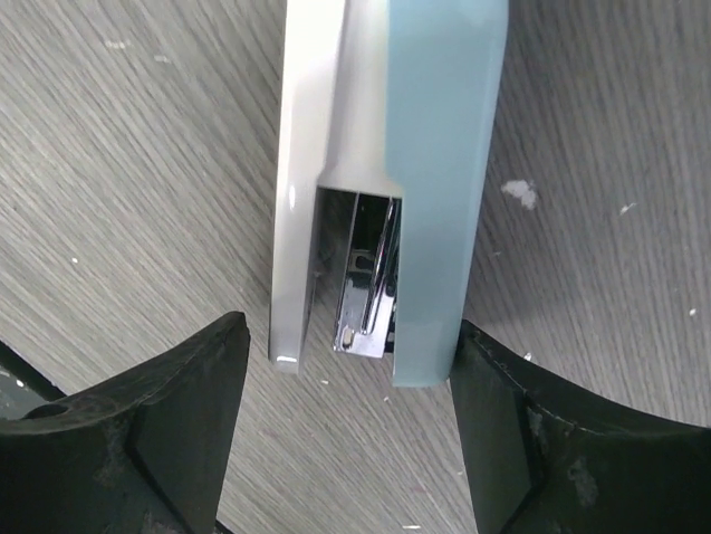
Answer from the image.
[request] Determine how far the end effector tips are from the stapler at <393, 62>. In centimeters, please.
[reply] 8.3 cm.
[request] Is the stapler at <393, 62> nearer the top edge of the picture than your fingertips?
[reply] Yes.
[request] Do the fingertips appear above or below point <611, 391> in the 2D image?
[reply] Above.
